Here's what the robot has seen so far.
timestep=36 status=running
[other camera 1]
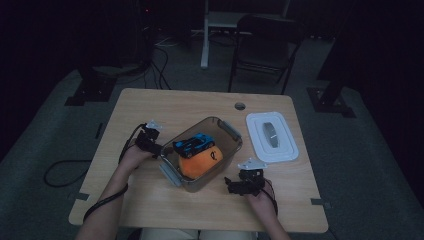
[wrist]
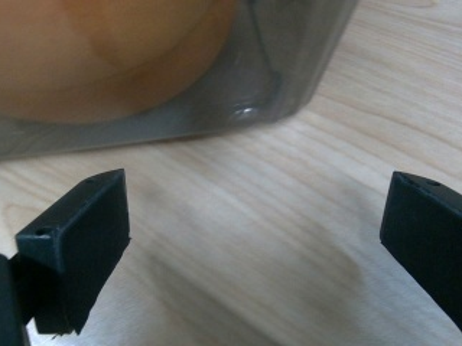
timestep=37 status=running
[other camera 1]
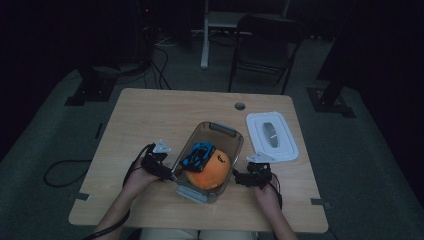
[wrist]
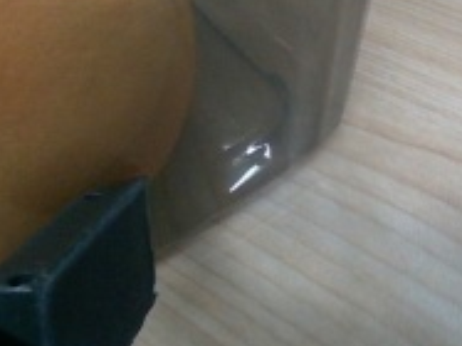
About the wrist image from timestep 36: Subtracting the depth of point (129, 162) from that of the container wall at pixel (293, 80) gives 2.2 centimeters.
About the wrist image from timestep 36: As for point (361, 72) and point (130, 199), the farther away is point (361, 72).
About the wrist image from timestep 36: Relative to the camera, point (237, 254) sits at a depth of 11.2 centimeters.
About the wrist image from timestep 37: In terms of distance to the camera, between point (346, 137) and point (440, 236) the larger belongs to point (346, 137).
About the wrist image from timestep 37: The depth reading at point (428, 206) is 13.7 centimeters.
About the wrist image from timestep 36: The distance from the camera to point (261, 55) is 16.0 centimeters.
